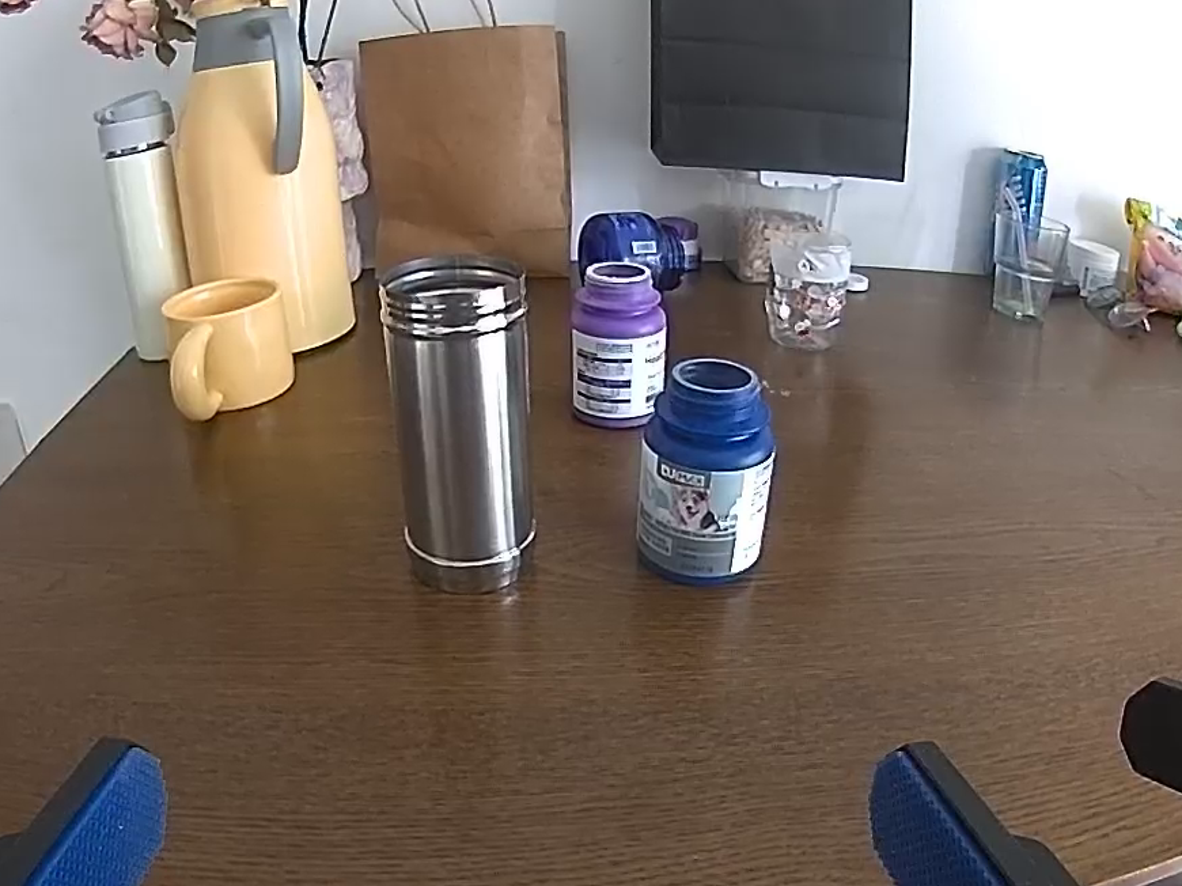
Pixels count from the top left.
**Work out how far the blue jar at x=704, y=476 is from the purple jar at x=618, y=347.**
17.2 cm

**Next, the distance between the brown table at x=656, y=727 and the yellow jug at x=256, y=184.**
49.9 cm

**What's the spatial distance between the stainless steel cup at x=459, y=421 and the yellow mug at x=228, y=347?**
27.5 cm

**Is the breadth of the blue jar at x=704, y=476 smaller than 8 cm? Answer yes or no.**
yes

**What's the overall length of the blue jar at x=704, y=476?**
10.8 cm

